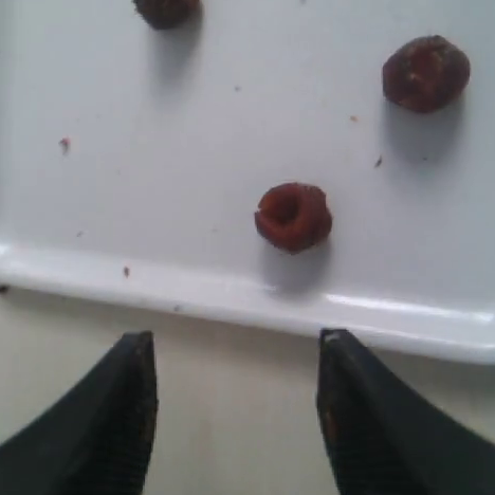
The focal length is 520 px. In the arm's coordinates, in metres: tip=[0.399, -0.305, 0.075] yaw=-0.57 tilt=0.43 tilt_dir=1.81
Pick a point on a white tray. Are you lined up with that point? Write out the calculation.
White tray: pixel (444, 263)
Going straight down, the gripper lands at: (306, 294)
Error right in the picture ≈ 0.051 m
Error up in the picture ≈ 0.014 m
Picture right, in the arm's axes = (cos(yaw), sin(yaw)) = (cos(-0.57), sin(-0.57)) = (0.842, -0.540)
Picture up, in the arm's axes = (-sin(yaw), cos(yaw)) = (0.540, 0.842)
Move = error right × picture right + error up × picture up = 0.051 × (0.842, -0.540) + 0.014 × (0.540, 0.842) = (0.051, -0.016) m
Goal = tip + move = (0.399, -0.305) + (0.051, -0.016) = (0.450, -0.321) m
Distance to move = √(0.051² + (-0.016)²) = 0.053 m
Lined up (within 0.02 m)? 0.053 ≥ 0.02, so no
